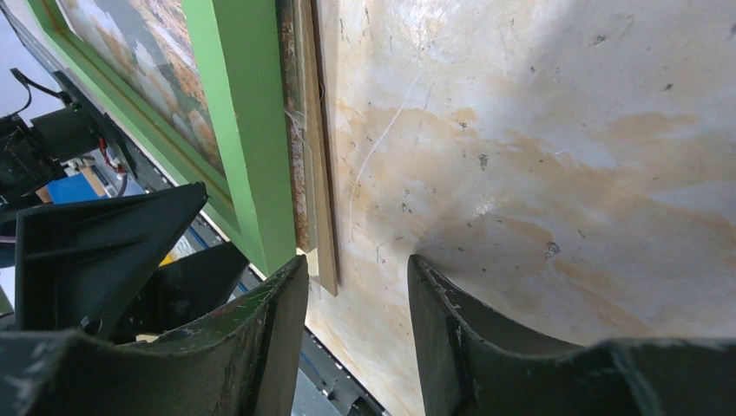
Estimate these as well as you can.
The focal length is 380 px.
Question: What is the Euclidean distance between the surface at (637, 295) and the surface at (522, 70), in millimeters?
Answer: ~61 mm

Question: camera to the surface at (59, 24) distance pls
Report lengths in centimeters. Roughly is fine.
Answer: ~33 cm

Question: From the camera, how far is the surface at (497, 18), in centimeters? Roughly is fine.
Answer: ~8 cm

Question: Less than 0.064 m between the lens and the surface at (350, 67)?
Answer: no

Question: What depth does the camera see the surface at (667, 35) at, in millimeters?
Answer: ~60 mm

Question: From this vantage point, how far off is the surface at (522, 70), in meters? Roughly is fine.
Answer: ~0.08 m

